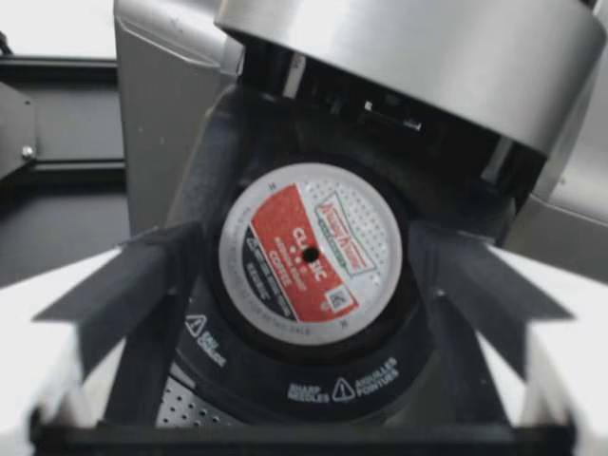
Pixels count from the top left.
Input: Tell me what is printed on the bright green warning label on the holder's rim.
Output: The warning on the holder's rim isn't on a bright green label; it is pale lettering on black, and it warns of sharp needles.
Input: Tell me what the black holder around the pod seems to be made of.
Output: It seems to be made of black plastic.
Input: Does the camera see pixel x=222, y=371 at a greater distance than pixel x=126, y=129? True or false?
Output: false
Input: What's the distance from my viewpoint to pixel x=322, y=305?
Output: 16.1 cm, roughly.
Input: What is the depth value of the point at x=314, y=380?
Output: Approximately 16.7 cm.
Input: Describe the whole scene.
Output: An opened single-serve coffee machine is seen from above, with a round coffee pod sitting in its black holder. The pod's lid is red, white and black with a small hole in the middle, and a silver-grey part of the machine is raised behind it. Blurry dark gripper fingers appear at the left and right edges of the view.
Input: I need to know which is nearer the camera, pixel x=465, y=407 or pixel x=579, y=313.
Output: Pixel x=579, y=313 is closer.
